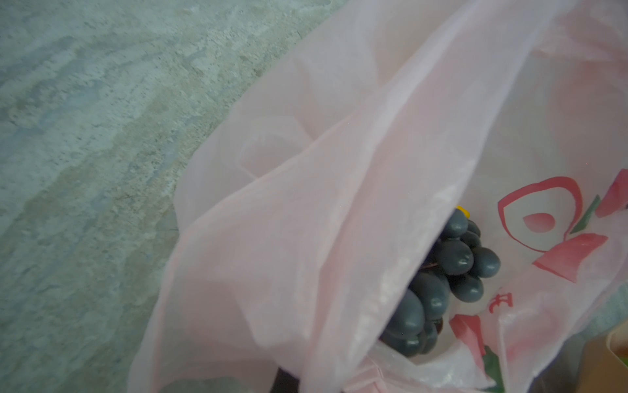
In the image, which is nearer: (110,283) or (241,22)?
(110,283)

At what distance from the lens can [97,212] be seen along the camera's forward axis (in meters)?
0.109

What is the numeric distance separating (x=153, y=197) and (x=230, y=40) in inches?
4.90

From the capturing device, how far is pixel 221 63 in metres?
0.160

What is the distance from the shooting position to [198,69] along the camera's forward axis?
0.494ft

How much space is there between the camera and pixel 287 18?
20.0cm

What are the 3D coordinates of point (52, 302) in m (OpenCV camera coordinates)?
(-0.111, 0.041, 0.094)

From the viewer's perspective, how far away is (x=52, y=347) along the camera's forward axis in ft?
0.299

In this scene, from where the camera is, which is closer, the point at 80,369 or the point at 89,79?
the point at 80,369

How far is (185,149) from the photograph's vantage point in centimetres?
13.4

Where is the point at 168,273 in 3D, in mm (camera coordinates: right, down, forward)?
(-68, 33, 106)

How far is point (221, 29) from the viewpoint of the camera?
0.168 meters

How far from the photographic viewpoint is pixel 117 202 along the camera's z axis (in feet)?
0.371

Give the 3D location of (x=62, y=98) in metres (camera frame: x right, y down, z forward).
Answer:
(-0.129, -0.050, 0.115)

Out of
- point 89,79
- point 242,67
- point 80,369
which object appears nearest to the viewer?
point 80,369

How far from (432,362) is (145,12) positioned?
0.246m

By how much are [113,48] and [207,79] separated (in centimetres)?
5.2

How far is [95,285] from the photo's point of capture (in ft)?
0.333

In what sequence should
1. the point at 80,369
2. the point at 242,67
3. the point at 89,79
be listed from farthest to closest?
the point at 242,67 > the point at 89,79 > the point at 80,369

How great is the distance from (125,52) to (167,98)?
34mm

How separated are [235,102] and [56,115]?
0.300 ft

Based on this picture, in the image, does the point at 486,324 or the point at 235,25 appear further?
the point at 235,25
